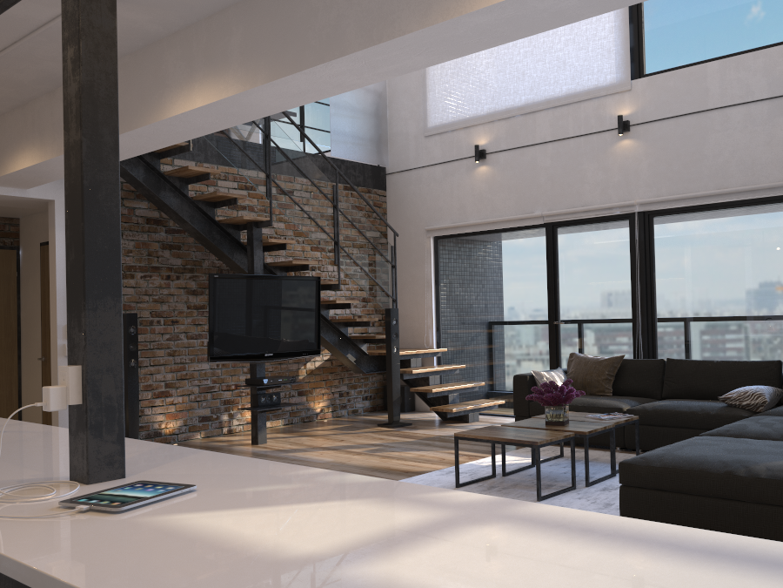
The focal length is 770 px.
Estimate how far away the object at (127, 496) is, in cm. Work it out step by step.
Edges: (60, 505), (195, 486)
Physical span ≈ 30.8 cm
Span in the image = √((195 − 60)² + (505 − 486)²) = 136 px
Distance = focal length × physical span / span in the image = 770 × 30.8 / 136 = 174.4 cm
